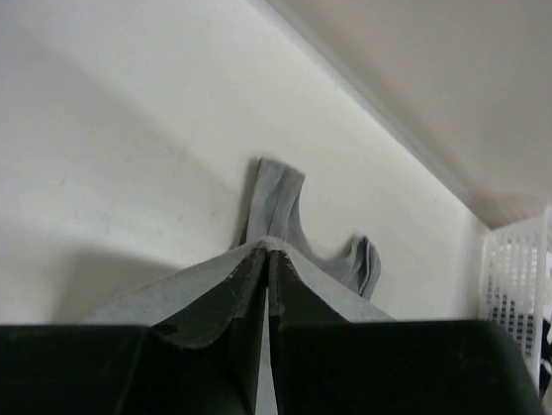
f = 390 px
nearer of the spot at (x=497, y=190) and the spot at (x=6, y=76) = spot at (x=6, y=76)
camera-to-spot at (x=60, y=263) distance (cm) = 25.9
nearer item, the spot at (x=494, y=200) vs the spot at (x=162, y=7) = spot at (x=162, y=7)
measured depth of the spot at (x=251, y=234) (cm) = 36.0
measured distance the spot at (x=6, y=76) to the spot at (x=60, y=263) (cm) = 12.6
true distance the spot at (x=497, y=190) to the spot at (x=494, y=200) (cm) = 3.5
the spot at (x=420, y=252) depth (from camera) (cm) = 54.4
